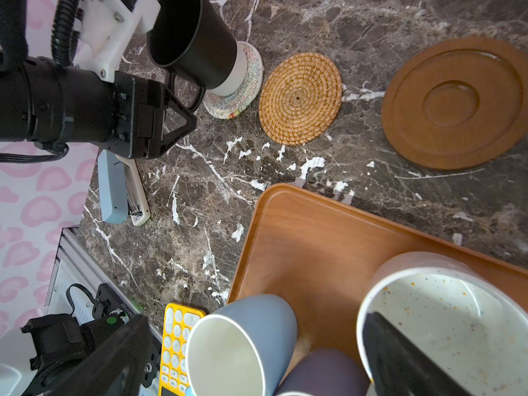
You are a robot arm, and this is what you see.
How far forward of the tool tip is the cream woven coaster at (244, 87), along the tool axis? 29.1 cm
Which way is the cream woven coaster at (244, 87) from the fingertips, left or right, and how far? left 1.5 cm
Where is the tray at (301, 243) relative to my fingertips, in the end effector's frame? right 5.4 cm / down 8.4 cm / forward 16.0 cm
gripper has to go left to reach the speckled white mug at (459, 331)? nope
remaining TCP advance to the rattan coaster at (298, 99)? 24.3 cm
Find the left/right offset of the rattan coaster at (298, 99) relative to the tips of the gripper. right 5.2 cm
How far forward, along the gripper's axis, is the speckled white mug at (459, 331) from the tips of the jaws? 6.6 cm
